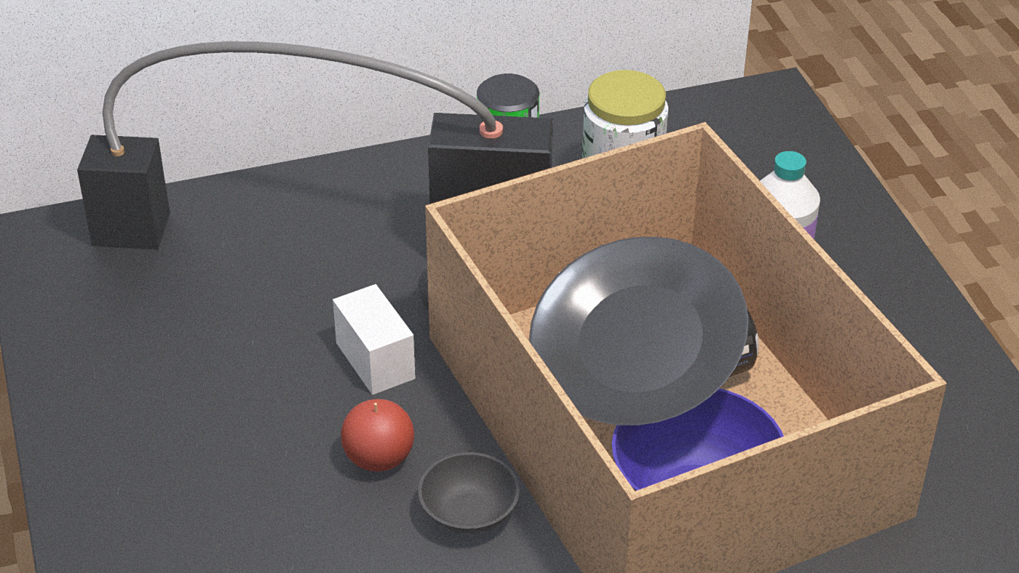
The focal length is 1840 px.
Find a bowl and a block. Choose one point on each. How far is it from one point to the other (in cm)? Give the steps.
Bowl: at (469, 492), depth: about 166.8 cm
Block: at (374, 339), depth: about 173.8 cm
Difference across the image: about 16.4 cm
Depth difference = 173.8 - 166.8 = 7.0 cm
Straight-line distance = sqrt(difference across the image^2 + depth difference^2) = sqrt(16.4^2 + 7.0^2) = 17.8 cm
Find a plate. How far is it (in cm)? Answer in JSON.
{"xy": [640, 329], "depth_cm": 170.0}
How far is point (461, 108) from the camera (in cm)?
226.2
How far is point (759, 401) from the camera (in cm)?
175.7
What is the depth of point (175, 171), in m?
2.19
